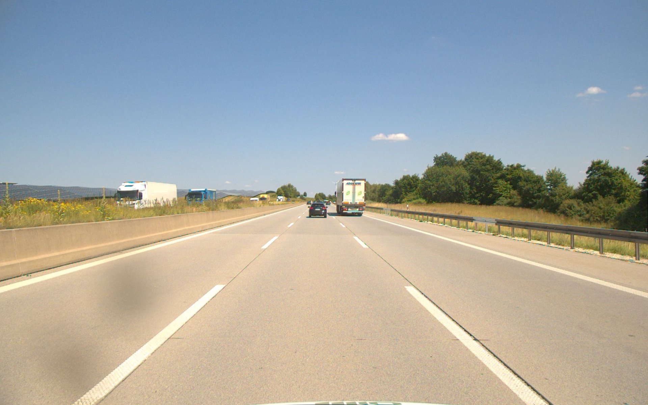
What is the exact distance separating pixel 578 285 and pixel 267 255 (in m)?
8.60

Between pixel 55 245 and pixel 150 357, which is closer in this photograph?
pixel 150 357

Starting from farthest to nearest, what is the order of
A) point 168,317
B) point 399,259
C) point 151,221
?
1. point 151,221
2. point 399,259
3. point 168,317

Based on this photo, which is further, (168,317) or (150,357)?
(168,317)

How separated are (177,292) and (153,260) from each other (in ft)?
17.7

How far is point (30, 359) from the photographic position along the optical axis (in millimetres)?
5344

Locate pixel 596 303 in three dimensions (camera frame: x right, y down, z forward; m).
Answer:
(4.17, 1.56, 8.52)

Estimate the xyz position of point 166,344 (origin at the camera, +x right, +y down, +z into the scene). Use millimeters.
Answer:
(-1773, 1511, 5942)

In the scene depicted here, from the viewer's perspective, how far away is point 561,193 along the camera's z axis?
259 feet

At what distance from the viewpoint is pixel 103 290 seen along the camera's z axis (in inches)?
375

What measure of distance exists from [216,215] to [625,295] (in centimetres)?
2631

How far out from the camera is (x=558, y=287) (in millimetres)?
10192

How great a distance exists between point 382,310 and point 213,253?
30.5 feet

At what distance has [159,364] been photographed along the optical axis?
5.24 metres

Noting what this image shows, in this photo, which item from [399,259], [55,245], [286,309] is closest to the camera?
[286,309]

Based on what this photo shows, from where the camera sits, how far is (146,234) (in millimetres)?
19256

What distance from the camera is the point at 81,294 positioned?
9091mm

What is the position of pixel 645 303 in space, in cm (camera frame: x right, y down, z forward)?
(493, 156, 850)

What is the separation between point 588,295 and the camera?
926 cm

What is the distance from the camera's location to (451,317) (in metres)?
7.48

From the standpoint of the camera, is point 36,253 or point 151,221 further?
point 151,221

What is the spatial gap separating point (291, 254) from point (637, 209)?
56.5 m

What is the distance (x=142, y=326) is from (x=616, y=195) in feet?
253
